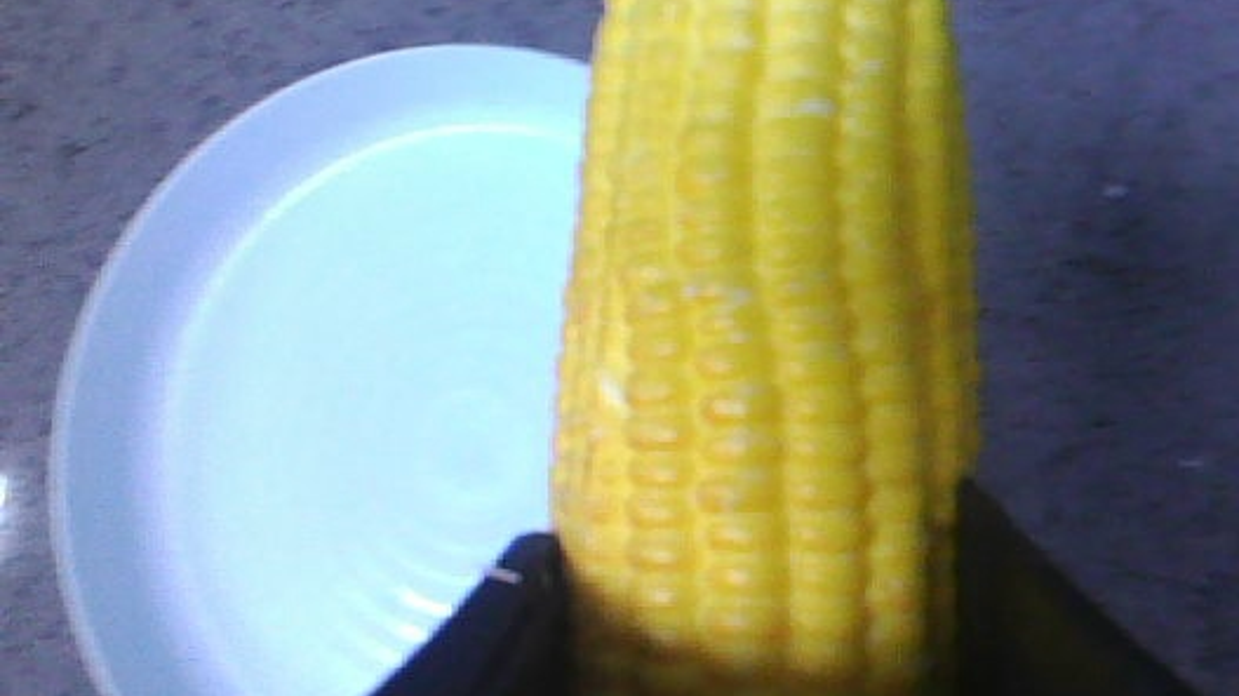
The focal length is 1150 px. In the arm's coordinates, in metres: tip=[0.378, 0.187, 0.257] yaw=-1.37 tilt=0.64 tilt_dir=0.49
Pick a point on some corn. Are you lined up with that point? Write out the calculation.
Corn: pixel (765, 443)
Going straight down, the gripper lands at: (774, 615)
Offset right in the picture ≈ 0.004 m
Offset up in the picture ≈ 0.014 m
Picture right, in the arm's axes = (cos(yaw), sin(yaw)) = (cos(-1.37), sin(-1.37)) = (0.199, -0.980)
Picture up, in the arm's axes = (-sin(yaw), cos(yaw)) = (0.980, 0.199)
Move = offset right × picture right + offset up × picture up = 0.004 × (0.199, -0.980) + 0.014 × (0.980, 0.199) = (0.015, -0.001) m
New position = tip + move = (0.378, 0.187) + (0.015, -0.001) = (0.393, 0.186) m
Length of the move = √(0.015² + (-0.001)²) = 0.015 m
Lined up (within 0.02 m)? 0.015 < 0.02, so yes
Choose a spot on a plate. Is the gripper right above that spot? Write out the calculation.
Plate: pixel (306, 417)
Going straight down, the gripper lands at: (774, 615)
Offset right in the picture ≈ -0.138 m
Offset up in the picture ≈ 0.045 m
Picture right, in the arm's axes = (cos(yaw), sin(yaw)) = (cos(-1.37), sin(-1.37)) = (0.199, -0.980)
Picture up, in the arm's axes = (-sin(yaw), cos(yaw)) = (0.980, 0.199)
Move = offset right × picture right + offset up × picture up = -0.138 × (0.199, -0.980) + 0.045 × (0.980, 0.199) = (0.017, 0.144) m
New position = tip + move = (0.378, 0.187) + (0.017, 0.144) = (0.395, 0.331) m
Length of the move = √(0.017² + 0.144²) = 0.145 m
Lined up (within 0.02 m)? 0.145 ≥ 0.02, so no
